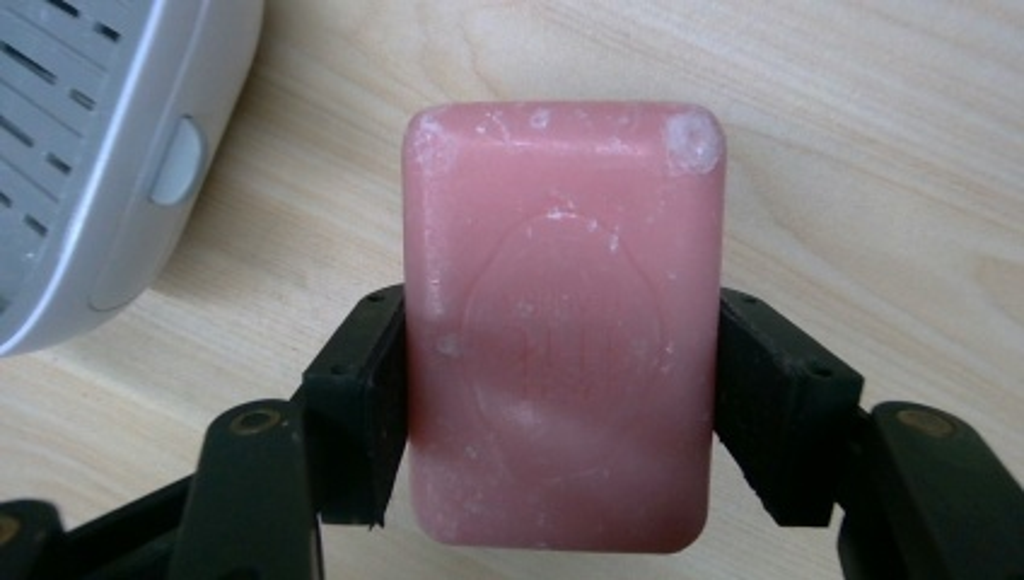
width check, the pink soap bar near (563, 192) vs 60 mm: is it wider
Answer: Nope.
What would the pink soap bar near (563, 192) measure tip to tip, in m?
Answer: About 0.07 m.
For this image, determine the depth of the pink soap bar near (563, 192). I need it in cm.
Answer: About 8 cm.
